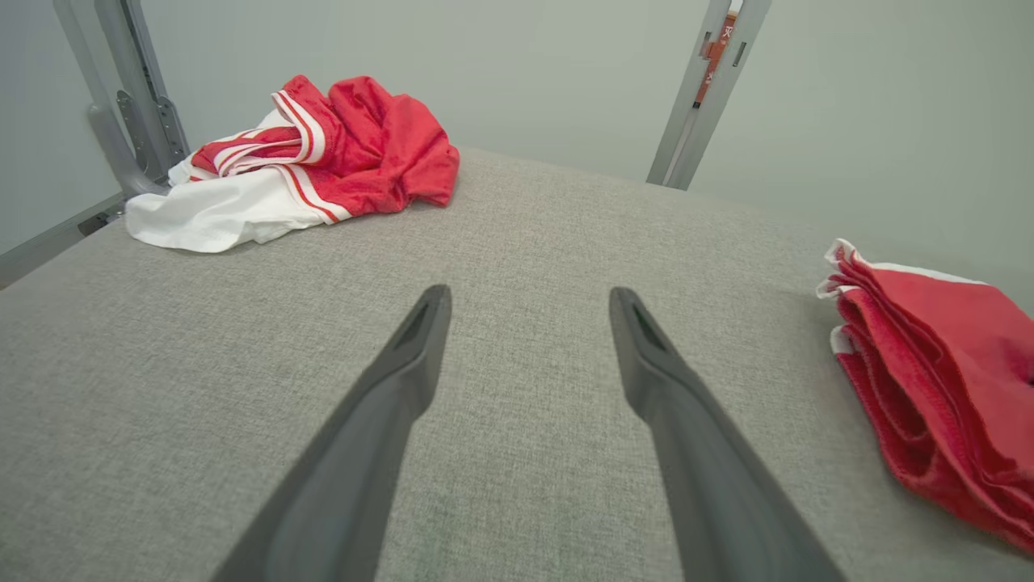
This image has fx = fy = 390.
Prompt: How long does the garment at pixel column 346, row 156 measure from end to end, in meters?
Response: 0.229 meters

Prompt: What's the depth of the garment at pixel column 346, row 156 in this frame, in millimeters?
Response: 304 millimeters

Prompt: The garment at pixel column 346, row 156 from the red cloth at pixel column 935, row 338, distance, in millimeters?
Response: 376 millimeters

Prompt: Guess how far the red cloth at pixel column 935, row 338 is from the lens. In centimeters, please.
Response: 18.2 centimeters

